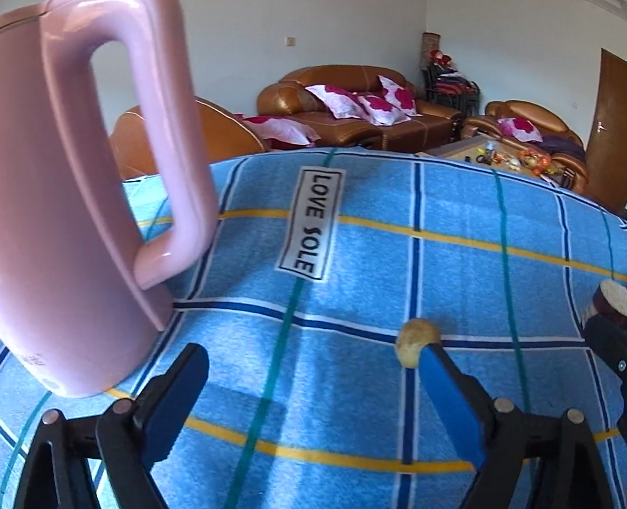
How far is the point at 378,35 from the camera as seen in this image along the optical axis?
99.42 inches

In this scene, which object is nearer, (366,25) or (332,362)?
(332,362)

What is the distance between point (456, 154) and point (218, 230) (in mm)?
1584

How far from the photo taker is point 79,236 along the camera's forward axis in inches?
4.02

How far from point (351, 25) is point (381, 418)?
3.26 metres

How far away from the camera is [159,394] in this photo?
0.07 m

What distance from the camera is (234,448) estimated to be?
4.27 inches

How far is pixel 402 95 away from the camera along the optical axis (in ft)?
8.07

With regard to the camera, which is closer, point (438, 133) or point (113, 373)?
point (113, 373)

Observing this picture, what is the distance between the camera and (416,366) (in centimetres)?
14.1

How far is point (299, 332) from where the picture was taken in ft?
0.53

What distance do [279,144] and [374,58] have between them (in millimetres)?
2469

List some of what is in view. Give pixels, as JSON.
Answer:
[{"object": "tall pink kettle", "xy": [41, 211]}]

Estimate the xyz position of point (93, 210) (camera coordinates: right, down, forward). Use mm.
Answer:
(-106, -23, 107)

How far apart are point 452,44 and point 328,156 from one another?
4348 millimetres

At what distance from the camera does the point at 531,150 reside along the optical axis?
4.957ft

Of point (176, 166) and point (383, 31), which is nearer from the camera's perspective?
point (176, 166)

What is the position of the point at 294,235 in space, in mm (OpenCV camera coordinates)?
(-14, -14, 208)
